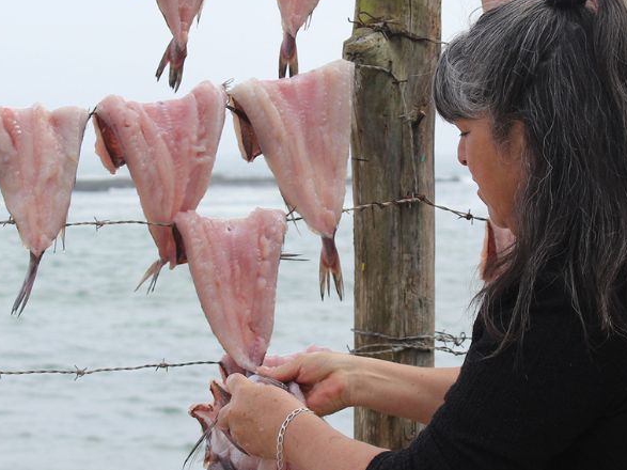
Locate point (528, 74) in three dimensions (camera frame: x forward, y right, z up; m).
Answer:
(1.84, 0.36, 0.27)

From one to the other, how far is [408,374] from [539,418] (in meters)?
0.69

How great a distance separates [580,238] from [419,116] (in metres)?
0.96

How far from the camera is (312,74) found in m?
2.52

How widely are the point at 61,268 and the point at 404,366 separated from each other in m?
18.6

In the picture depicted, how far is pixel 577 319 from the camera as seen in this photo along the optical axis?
171 cm

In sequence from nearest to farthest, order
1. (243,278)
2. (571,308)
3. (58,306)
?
(571,308), (243,278), (58,306)

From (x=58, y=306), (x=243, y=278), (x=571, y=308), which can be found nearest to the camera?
(x=571, y=308)

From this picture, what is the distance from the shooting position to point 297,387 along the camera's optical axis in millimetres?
2371

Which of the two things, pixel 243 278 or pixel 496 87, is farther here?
pixel 243 278

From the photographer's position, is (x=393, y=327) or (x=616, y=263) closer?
(x=616, y=263)

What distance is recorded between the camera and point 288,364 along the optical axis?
2.35m

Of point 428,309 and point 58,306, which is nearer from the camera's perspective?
point 428,309

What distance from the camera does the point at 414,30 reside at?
264 cm

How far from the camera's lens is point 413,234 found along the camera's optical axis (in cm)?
269

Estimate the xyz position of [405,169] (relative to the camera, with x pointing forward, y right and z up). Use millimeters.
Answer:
(2667, 223, 160)

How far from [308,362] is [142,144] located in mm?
595

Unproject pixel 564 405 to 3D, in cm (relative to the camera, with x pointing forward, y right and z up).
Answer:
(169, 39, -26)

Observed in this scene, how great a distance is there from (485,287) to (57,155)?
1.00 m

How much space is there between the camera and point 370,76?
2.65 m

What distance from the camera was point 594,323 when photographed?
170 centimetres

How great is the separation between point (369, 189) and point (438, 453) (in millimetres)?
1031

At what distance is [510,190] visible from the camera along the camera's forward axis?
75.2 inches
